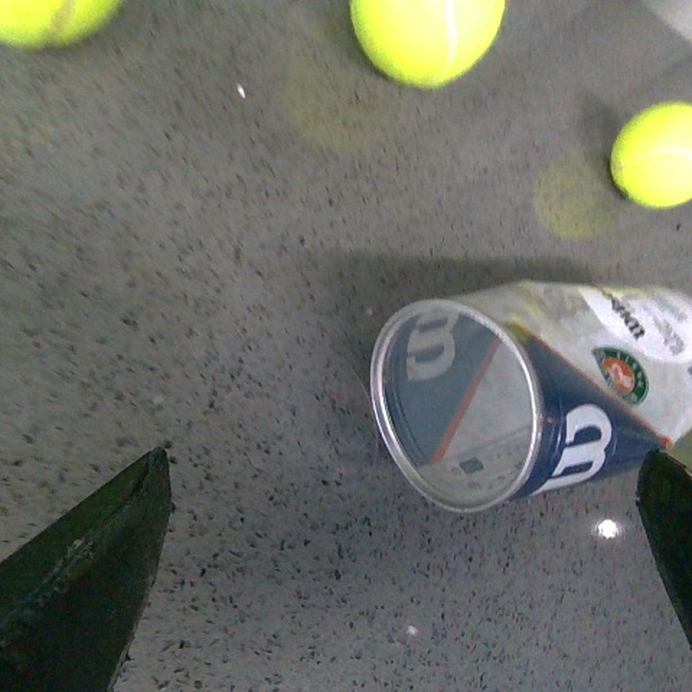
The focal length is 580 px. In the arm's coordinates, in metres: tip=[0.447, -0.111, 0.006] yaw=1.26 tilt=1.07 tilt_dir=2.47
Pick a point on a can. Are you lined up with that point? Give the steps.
Can: at (528, 388)
Going straight down, the gripper lands at: (194, 535)
Error right in the image ≈ 0.074 m
Error up in the image ≈ 0.043 m
Image right, in the arm's axes = (cos(yaw), sin(yaw)) = (cos(1.26), sin(1.26)) = (0.306, 0.952)
Image up, in the arm's axes = (-sin(yaw), cos(yaw)) = (-0.952, 0.306)
Move = error right * image right + error up * image up = 0.074 * (0.306, 0.952) + 0.043 * (-0.952, 0.306) = (-0.018, 0.084) m
New position = tip + move = (0.447, -0.111) + (-0.018, 0.084) = (0.429, -0.027) m
Distance to move = sqrt((-0.018)^2 + 0.084^2) = 0.086 m
Lined up (within 0.02 m)? 0.086 >= 0.02, so no
